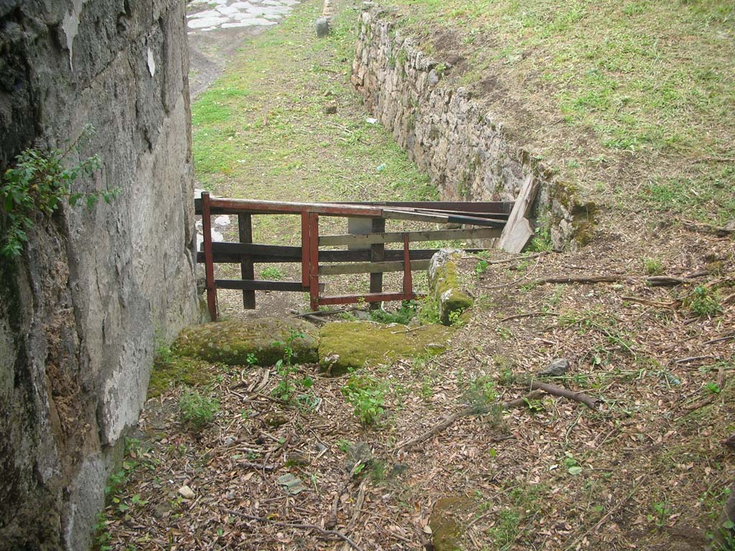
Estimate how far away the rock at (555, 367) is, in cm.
473.0
